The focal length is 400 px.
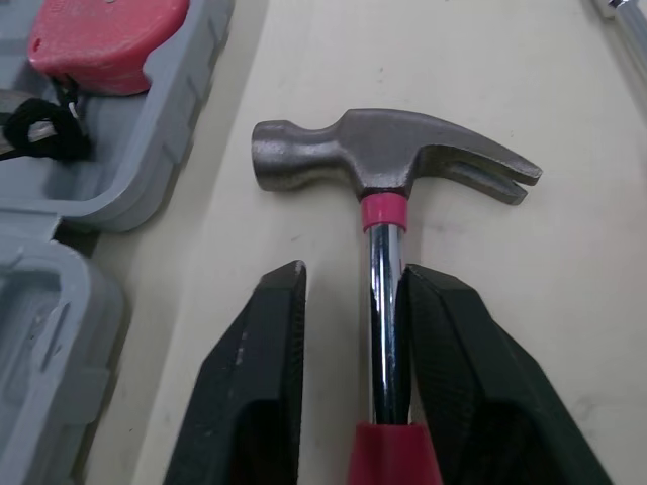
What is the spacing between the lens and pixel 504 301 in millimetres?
97

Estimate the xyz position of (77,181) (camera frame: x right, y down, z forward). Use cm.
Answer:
(-7.6, -2.1, 12.4)

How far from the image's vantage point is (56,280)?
10.2 cm

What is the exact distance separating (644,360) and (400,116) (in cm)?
8.3

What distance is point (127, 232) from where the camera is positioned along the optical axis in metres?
0.120

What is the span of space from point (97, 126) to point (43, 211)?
0.140 ft

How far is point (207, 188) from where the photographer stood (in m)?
0.121

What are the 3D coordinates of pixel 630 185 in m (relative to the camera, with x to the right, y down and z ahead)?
(0.082, -0.017, 0.103)

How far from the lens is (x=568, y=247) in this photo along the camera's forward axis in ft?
0.327

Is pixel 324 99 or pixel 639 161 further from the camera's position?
pixel 324 99

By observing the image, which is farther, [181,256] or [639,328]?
[181,256]

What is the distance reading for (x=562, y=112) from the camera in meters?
0.113

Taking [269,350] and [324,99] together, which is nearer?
[269,350]

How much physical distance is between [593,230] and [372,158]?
2.35 inches

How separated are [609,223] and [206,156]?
0.377 feet

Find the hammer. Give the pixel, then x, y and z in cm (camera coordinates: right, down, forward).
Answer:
(389, 161), at (1.9, -2.3, 10.6)

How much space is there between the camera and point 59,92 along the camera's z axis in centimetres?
13.5

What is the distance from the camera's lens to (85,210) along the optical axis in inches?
4.18
